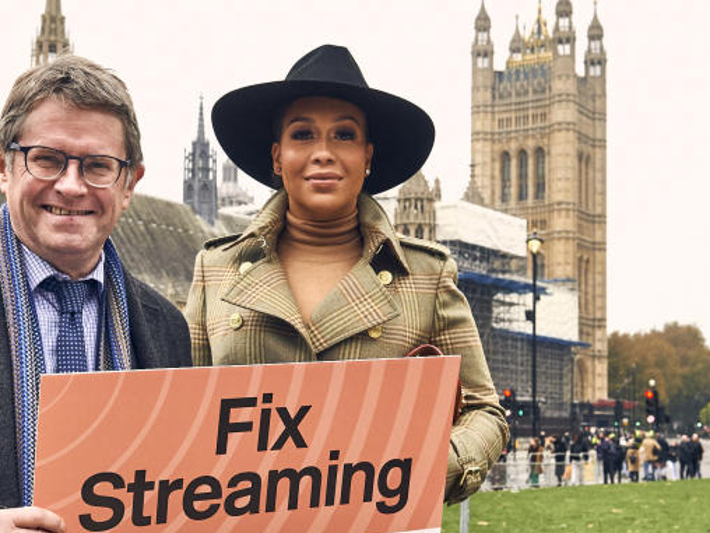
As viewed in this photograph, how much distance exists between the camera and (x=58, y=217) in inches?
89.1

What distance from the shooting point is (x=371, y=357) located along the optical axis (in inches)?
116

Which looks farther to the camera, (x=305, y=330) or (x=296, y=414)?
(x=305, y=330)

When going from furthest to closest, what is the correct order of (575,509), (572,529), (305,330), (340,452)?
(575,509) → (572,529) → (305,330) → (340,452)

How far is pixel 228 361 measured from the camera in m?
2.98

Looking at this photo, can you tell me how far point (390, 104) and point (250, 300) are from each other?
0.68 meters

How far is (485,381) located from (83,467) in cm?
146

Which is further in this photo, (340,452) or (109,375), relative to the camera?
(340,452)

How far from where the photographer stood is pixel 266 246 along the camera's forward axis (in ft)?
10.3

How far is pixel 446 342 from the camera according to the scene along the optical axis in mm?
3115

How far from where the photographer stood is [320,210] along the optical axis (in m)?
3.11

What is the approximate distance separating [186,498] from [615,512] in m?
20.1

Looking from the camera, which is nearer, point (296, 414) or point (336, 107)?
point (296, 414)

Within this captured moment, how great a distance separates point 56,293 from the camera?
236cm

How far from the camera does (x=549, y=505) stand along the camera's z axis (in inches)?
915

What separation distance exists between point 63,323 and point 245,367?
423mm

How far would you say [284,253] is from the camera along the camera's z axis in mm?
3242

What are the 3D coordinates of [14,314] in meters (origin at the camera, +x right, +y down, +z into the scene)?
(-0.70, 0.10, 2.23)

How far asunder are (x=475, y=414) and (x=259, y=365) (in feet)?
3.12

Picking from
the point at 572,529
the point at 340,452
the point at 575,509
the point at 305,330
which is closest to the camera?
the point at 340,452

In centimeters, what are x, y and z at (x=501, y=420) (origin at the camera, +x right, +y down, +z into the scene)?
(40, 43, 307)

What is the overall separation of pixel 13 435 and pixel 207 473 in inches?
15.4

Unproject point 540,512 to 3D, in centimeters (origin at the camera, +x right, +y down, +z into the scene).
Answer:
(359, 477, 2141)
